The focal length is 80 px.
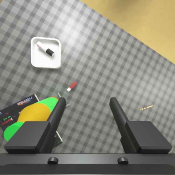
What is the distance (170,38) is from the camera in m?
1.183

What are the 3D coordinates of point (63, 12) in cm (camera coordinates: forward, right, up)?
(34.0, -10.6, 33.4)

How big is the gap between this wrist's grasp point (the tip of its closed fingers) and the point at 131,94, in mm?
372

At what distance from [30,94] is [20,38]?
232 mm

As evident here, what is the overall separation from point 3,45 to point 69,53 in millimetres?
257

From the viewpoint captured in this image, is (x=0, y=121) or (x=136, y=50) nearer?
(x=0, y=121)

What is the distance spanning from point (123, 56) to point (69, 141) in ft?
1.606

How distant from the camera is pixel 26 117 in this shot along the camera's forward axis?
0.160 m

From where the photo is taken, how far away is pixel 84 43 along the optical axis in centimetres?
35.6

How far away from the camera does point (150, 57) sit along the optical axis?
409 millimetres

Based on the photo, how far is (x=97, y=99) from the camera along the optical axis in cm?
36.9

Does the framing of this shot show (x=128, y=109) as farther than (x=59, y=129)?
Yes

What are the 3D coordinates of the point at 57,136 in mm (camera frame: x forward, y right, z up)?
(329, -130, -211)

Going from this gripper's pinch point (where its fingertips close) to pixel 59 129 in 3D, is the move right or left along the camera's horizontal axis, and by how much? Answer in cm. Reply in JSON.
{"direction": "left", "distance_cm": 12.6}

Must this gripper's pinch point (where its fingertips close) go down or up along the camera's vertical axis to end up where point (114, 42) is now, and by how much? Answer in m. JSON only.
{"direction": "up", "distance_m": 0.242}

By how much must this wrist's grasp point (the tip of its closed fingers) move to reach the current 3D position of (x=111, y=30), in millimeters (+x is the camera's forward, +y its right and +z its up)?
(275, 115, 299)

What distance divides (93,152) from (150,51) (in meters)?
0.591

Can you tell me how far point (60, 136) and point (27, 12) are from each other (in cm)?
54.8

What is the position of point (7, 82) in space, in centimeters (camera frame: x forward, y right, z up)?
(31.1, -32.4, 1.8)

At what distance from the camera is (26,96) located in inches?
12.68

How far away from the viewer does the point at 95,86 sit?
0.366 meters

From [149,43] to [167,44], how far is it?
322 millimetres

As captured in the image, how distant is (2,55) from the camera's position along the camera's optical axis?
12.10 inches

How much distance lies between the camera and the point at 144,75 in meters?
0.405
